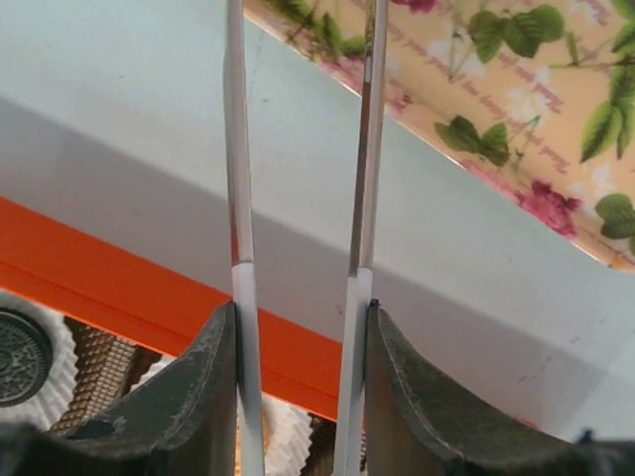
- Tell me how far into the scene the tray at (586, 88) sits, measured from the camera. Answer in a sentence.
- The range from the camera to the tray at (586, 88) is 0.227 m.
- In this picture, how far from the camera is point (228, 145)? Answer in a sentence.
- Relative to the camera, point (228, 145) sits at a depth of 0.231 m.
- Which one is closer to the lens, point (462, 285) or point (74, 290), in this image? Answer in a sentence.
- Measured from the camera, the closer of point (462, 285) and point (74, 290) is point (74, 290).
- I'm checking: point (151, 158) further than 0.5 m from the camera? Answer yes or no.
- No
